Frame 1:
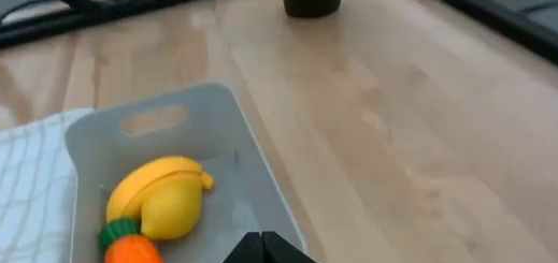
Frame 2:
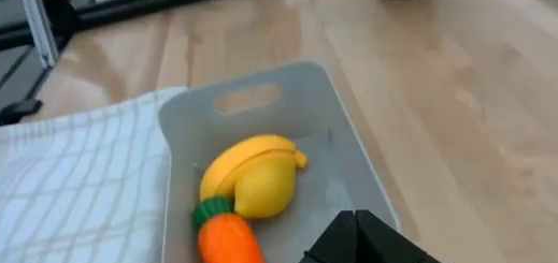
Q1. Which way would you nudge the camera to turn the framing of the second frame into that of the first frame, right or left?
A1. Right

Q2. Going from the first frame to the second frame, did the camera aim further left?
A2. Yes

